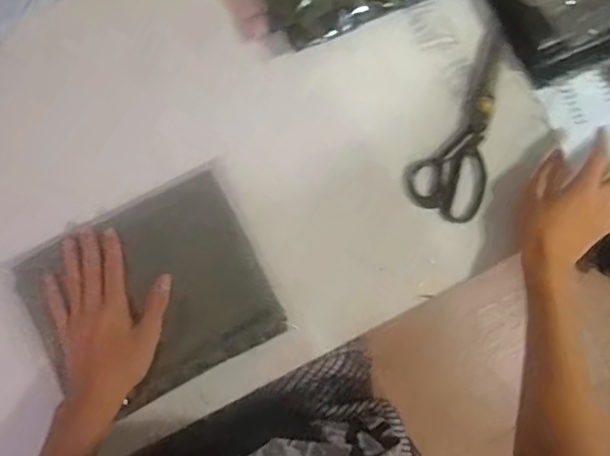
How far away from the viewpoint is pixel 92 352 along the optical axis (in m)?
0.519

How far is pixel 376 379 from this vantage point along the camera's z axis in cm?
152.5

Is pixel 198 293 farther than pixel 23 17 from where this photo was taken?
No

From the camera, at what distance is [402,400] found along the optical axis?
1.492m

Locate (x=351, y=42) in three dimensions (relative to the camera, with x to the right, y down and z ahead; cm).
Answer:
(5.4, -21.3, 58.7)

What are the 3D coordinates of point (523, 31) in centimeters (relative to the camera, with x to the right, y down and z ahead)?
(24.4, -21.9, 56.4)

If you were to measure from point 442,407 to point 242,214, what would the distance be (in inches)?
41.87

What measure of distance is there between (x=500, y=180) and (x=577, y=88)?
0.457 feet

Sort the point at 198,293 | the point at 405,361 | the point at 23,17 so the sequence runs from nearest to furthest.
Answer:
the point at 198,293 → the point at 23,17 → the point at 405,361

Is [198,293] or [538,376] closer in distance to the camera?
[538,376]

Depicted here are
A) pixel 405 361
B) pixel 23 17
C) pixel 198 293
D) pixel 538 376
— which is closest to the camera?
pixel 538 376

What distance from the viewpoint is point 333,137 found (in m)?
0.582

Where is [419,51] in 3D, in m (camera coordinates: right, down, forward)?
(0.132, -0.204, 0.589)

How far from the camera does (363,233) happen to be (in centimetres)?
56.6

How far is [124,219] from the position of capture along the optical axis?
560 mm

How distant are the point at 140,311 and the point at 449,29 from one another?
45.7 cm

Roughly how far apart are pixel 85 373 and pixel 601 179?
523 millimetres

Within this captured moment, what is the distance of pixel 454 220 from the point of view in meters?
0.559

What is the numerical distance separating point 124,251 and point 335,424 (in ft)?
0.935

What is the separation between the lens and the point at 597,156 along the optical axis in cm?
50.6

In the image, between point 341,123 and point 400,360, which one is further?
point 400,360

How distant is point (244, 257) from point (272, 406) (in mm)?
162

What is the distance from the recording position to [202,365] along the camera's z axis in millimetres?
531
